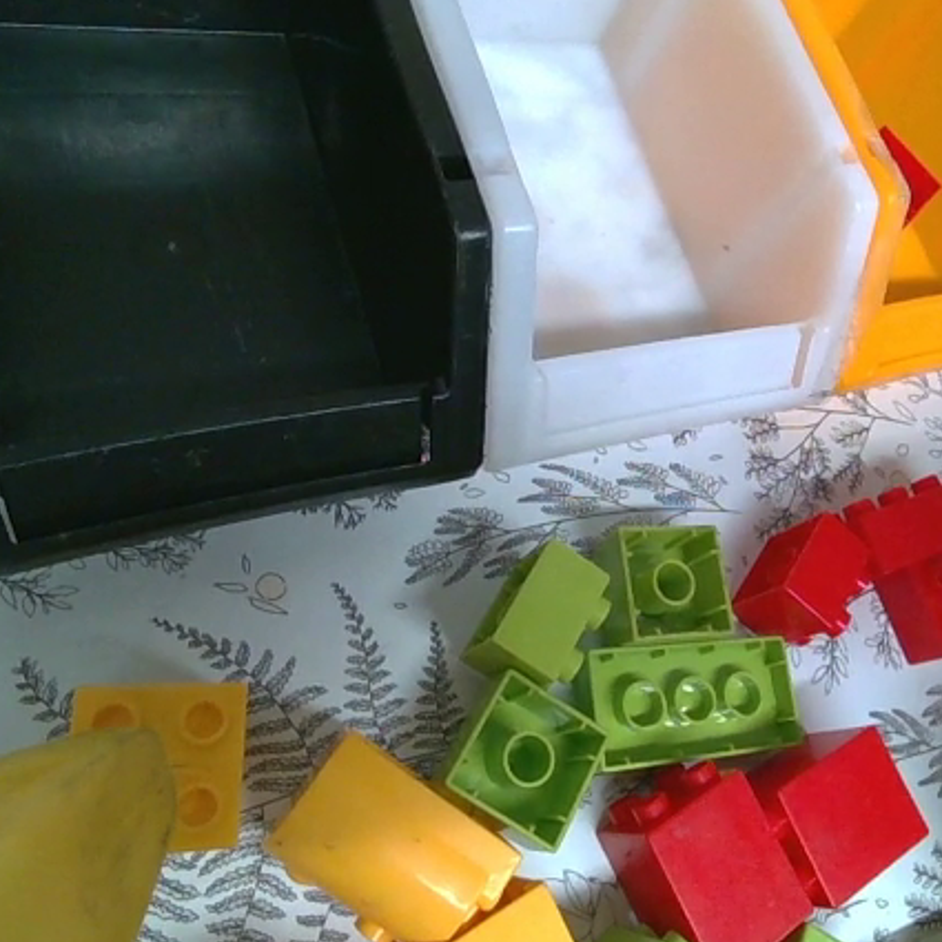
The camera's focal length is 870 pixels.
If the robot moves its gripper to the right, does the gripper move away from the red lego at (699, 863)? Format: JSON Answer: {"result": false}
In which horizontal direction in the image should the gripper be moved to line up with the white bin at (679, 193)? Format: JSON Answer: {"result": "right"}
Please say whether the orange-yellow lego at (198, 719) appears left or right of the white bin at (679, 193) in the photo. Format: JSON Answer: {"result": "left"}
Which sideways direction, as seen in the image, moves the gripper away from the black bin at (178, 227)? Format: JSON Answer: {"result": "right"}
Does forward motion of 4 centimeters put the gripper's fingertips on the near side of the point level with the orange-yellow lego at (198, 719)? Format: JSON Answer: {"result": true}
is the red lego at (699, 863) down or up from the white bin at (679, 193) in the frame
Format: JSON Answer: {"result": "down"}
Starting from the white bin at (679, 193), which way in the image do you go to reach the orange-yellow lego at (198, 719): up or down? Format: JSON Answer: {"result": "down"}
